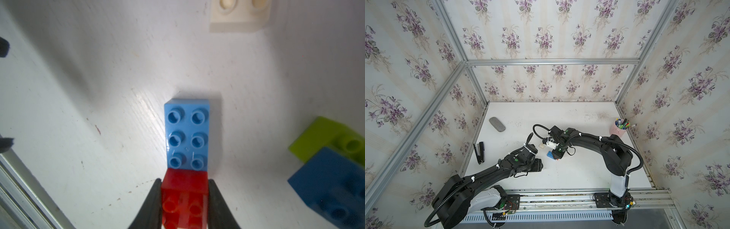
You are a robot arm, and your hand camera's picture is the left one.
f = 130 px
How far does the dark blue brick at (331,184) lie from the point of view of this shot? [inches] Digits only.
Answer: 2.6
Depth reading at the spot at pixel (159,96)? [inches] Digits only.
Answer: 3.6
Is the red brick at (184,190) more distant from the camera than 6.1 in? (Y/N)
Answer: N.
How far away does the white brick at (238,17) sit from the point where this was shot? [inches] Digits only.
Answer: 2.9
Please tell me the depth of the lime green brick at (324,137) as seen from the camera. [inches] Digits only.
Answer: 3.0
